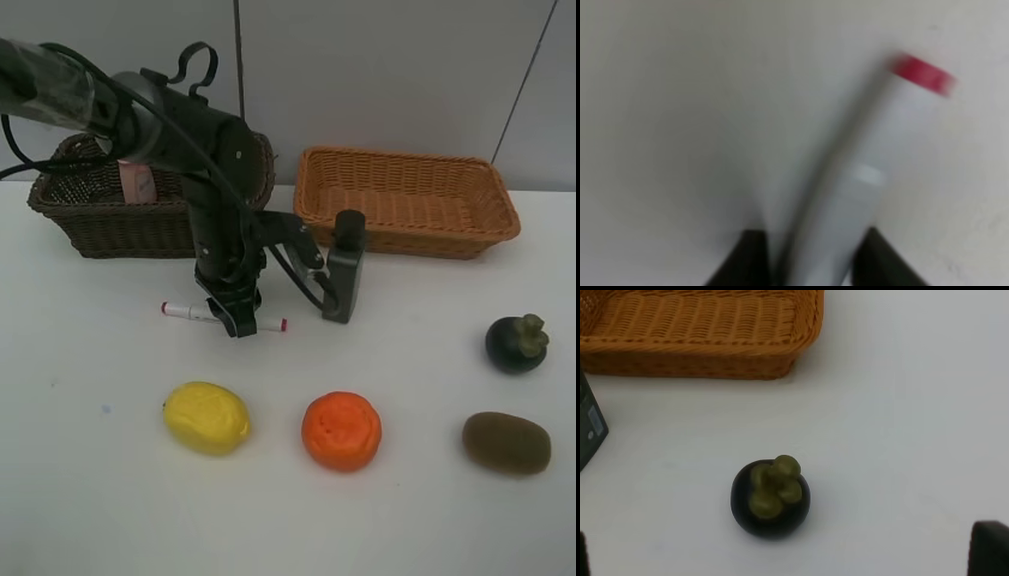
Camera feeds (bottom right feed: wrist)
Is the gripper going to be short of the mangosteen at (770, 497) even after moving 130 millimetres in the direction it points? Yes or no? yes
